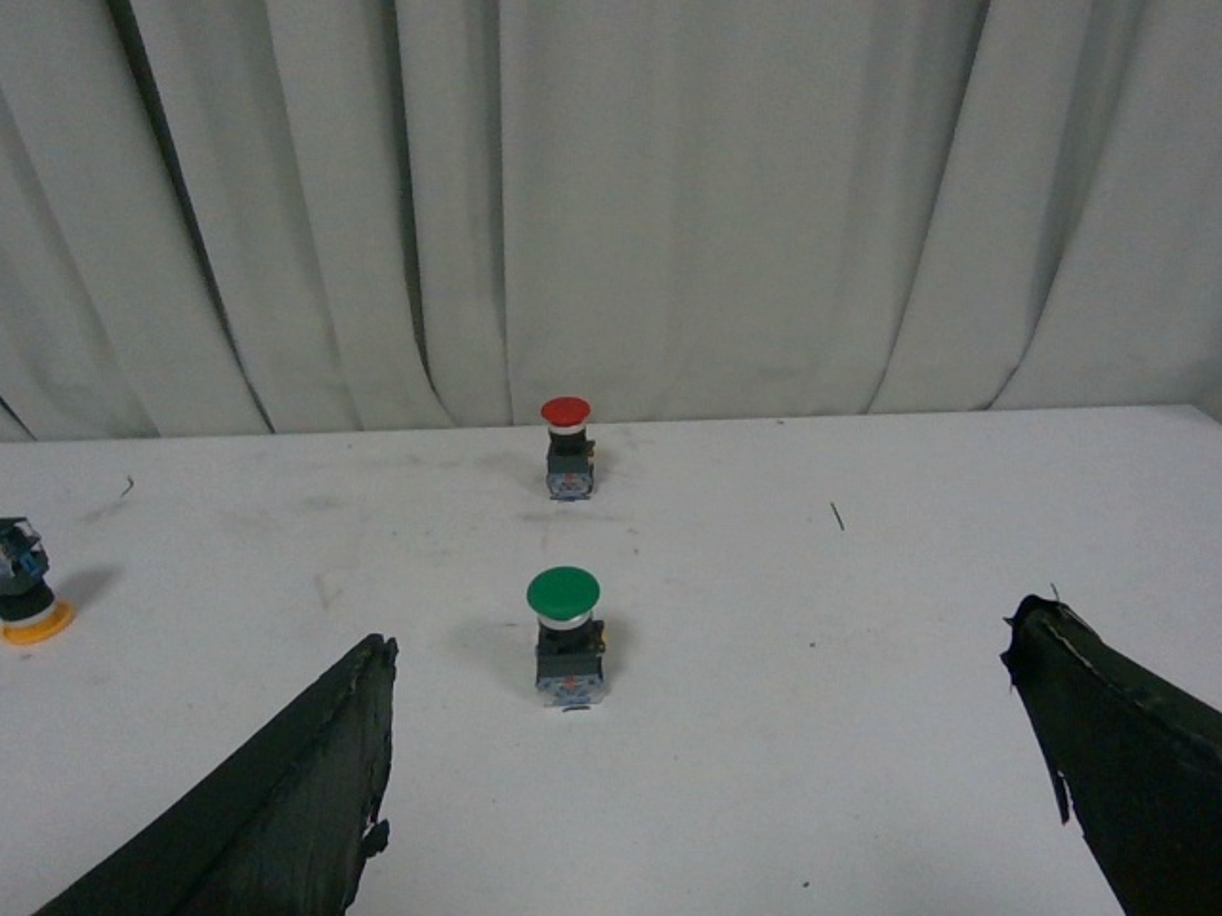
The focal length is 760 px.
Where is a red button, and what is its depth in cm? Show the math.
Position in the image: (562, 411)
Endpoints: (541, 412), (589, 412)
Size in pixels = 589 − 541 = 48 px
Real size ≈ 3.6 cm
Depth = focal length × real size ÷ size in pixels = 760 × 3.6 ÷ 48 = 57.0 cm
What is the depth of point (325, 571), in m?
0.536
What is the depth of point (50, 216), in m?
0.583
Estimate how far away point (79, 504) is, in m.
0.618
